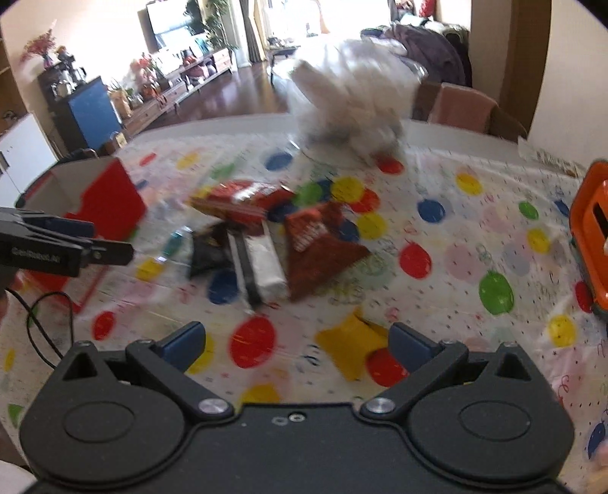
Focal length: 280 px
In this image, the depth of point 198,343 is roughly 114 millimeters.
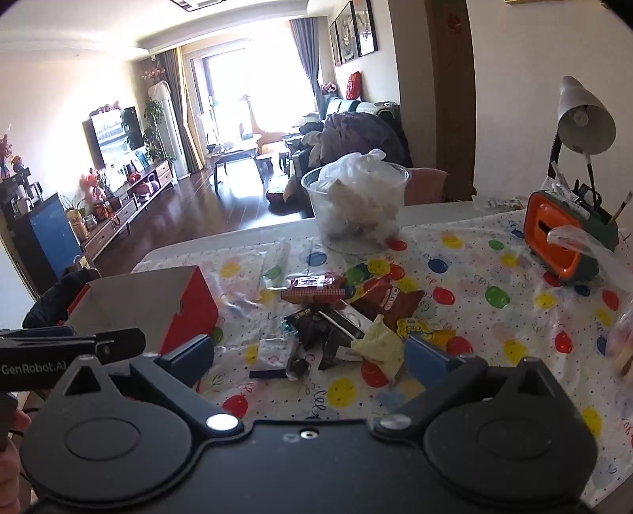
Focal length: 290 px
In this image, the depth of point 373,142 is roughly 1833 millimeters.
